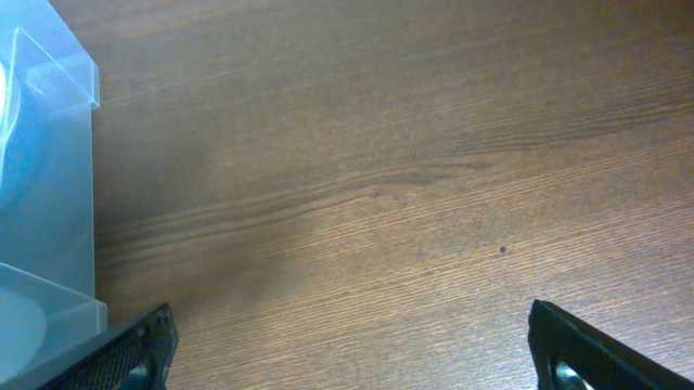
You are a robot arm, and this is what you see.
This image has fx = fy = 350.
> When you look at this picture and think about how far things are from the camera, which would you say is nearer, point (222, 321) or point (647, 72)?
point (222, 321)
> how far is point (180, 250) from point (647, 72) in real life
~0.457 m
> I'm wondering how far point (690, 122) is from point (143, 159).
~0.494 m
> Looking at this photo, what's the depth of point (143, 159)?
~0.329 m
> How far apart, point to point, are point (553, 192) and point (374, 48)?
~0.223 m
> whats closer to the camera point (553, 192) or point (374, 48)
point (553, 192)
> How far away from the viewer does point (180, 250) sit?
~0.288 m
